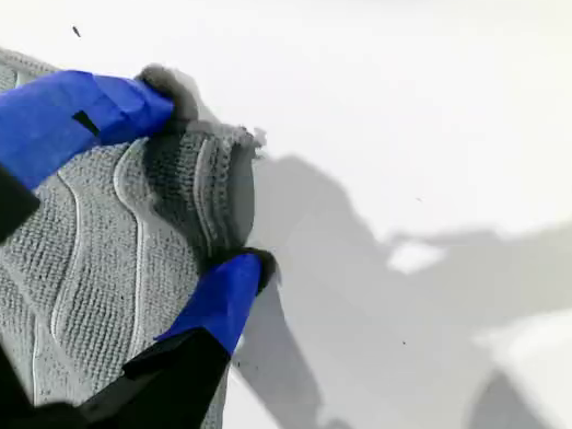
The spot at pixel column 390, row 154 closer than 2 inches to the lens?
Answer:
no
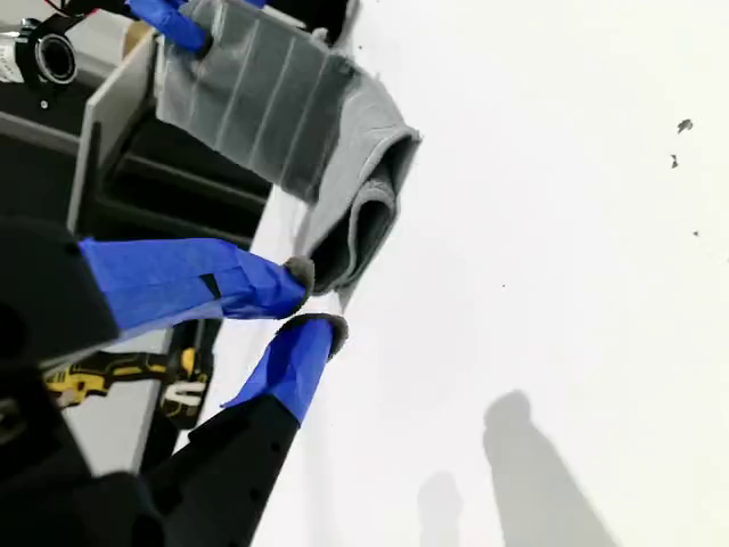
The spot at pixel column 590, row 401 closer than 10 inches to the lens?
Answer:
yes
